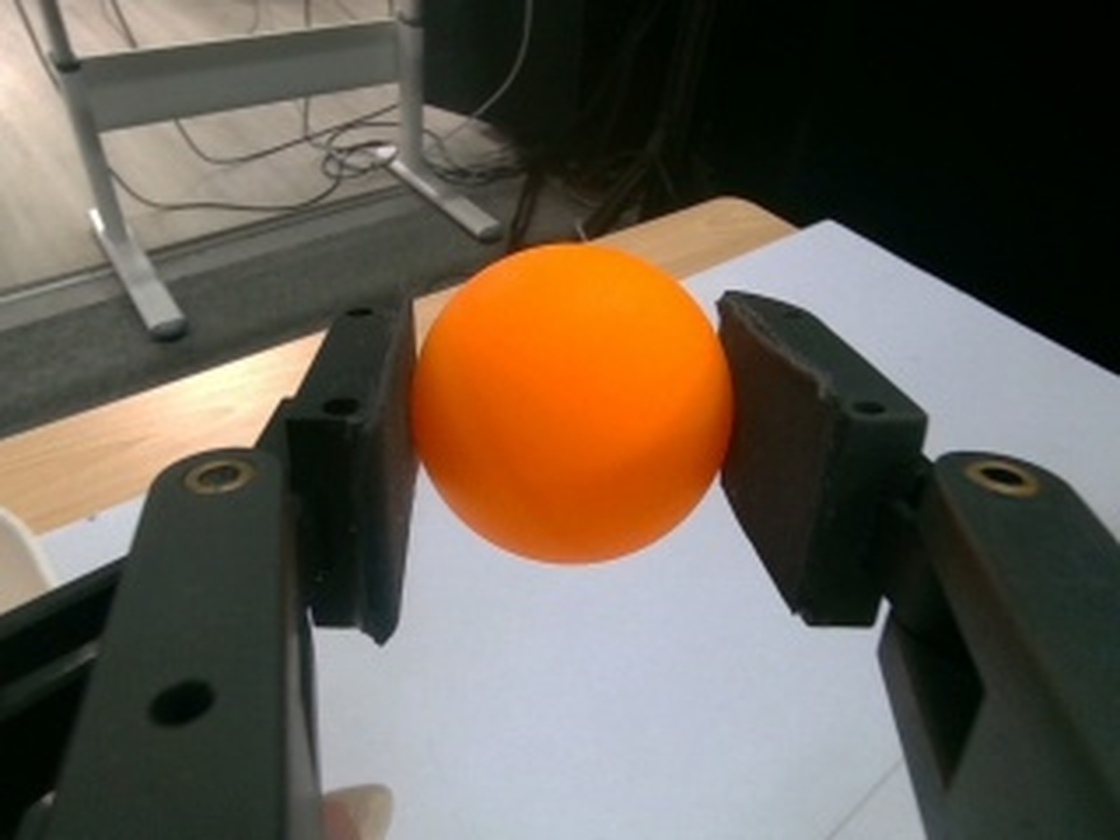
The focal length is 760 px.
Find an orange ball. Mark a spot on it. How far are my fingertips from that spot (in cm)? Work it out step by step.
Where the fingertips would meet: pixel (551, 387), depth ≈ 10.8 cm
Orange ball: pixel (572, 404), depth ≈ 9.6 cm
Ahead = object depth − fingertip depth = 9.6 − 10.8 = -1.2 cm
Right of the fingertips ≈ 0.2 cm
Down from the fingertips ≈ 0.3 cm
Straight-line distance = √(ahead² + right² + down²) = √((-1.2)² + 0.2² + 0.3²) = 1.3 cm
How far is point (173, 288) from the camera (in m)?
1.685
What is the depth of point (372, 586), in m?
0.088
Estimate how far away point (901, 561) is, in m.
0.081
